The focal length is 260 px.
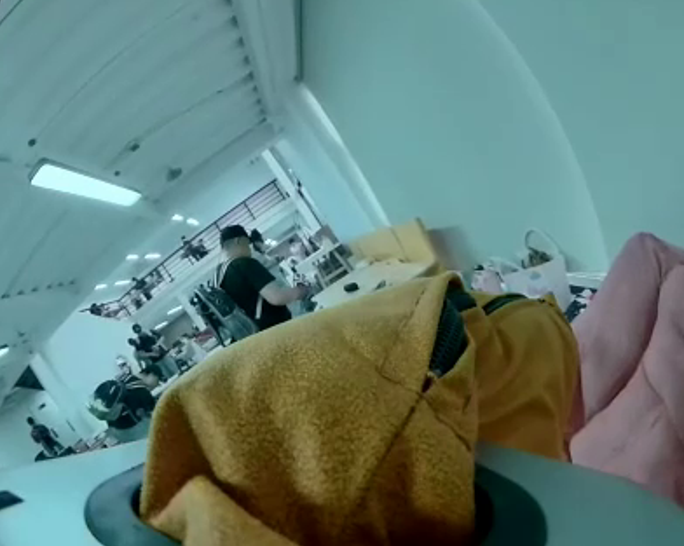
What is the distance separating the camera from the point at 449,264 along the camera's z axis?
1.906 m

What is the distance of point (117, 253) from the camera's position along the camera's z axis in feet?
9.919

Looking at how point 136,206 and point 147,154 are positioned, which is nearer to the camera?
point 147,154

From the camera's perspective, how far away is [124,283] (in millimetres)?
4004

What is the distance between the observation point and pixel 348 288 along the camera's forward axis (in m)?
2.003

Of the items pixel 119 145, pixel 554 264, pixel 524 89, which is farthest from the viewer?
pixel 119 145

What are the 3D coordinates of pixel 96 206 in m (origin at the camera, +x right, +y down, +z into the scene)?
(-2.565, -0.775, 2.138)

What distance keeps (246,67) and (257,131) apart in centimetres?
109.1

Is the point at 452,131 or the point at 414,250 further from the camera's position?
the point at 414,250

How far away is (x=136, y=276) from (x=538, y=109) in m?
5.541

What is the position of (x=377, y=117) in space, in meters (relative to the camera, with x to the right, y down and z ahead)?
(0.232, -0.976, 1.563)

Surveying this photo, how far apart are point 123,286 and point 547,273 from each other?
5781 millimetres

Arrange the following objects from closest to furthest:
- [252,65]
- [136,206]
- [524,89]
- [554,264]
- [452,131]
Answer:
[524,89]
[554,264]
[452,131]
[252,65]
[136,206]

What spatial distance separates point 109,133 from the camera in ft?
5.047

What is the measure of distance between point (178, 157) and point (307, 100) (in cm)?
156.6

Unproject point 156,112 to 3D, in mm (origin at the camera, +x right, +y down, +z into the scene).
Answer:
(-1504, -1382, 1753)

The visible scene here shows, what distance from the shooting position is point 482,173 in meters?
1.136

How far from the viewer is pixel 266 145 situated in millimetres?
3136

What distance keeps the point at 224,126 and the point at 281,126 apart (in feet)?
2.192

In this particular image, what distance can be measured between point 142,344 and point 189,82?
13.721 feet

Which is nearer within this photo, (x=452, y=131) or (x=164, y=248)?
(x=452, y=131)

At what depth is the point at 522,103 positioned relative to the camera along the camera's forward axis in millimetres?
741

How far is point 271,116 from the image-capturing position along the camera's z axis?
2843 millimetres
